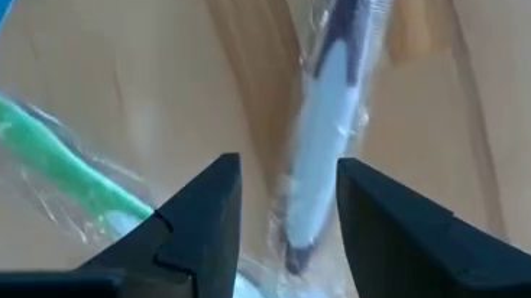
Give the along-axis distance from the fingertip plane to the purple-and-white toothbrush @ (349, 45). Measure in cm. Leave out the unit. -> 2.9
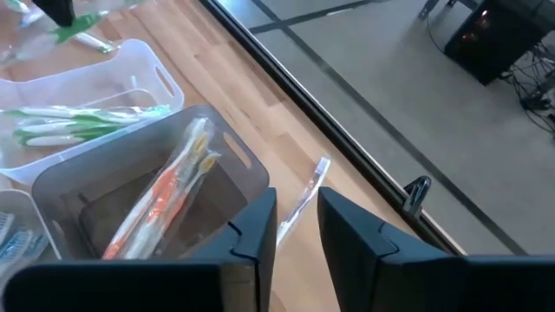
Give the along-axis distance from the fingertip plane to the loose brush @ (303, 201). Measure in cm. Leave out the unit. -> 24.8
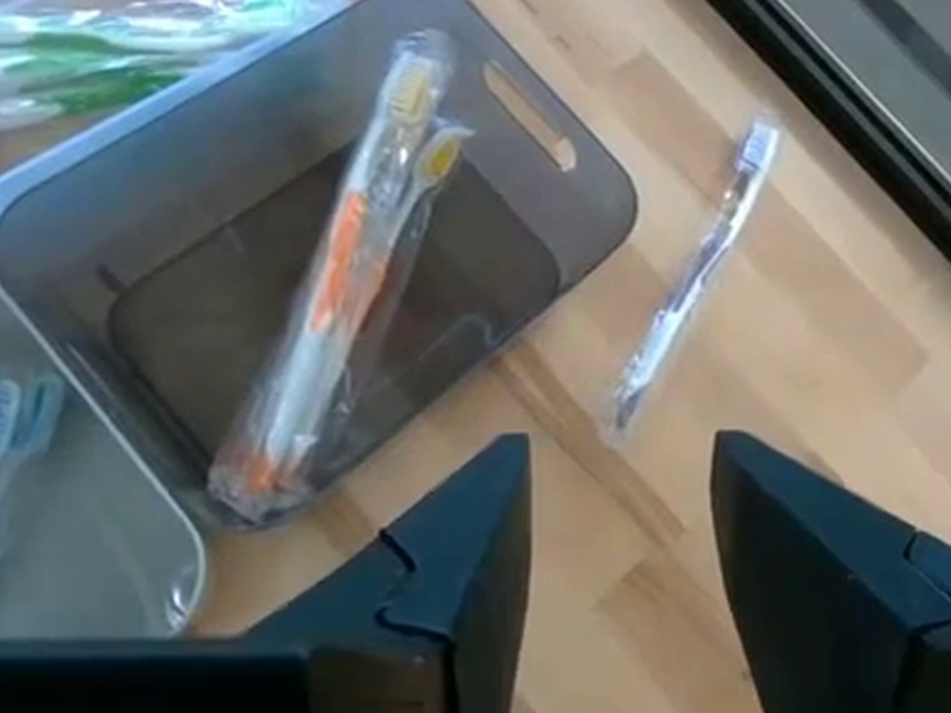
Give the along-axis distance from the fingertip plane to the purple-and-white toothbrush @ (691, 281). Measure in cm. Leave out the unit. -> 28.2
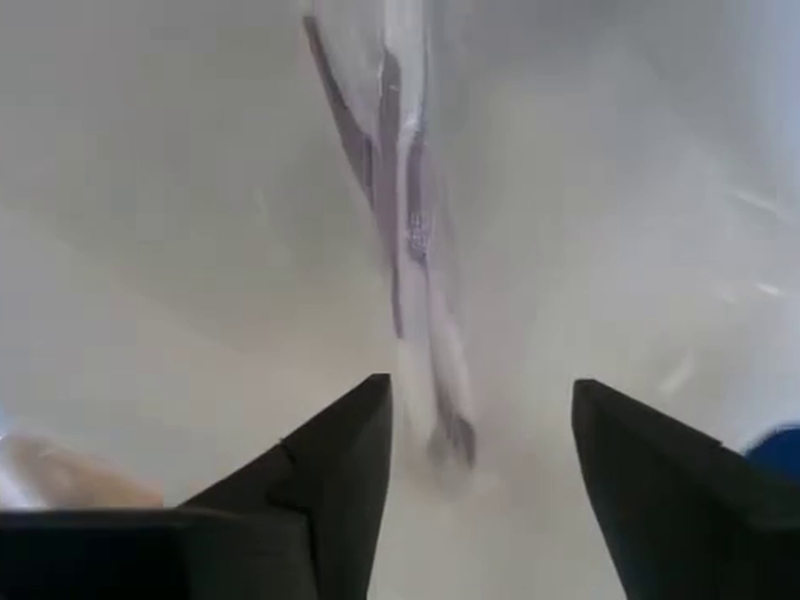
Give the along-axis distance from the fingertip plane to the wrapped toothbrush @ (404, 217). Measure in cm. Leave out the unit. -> 3.5
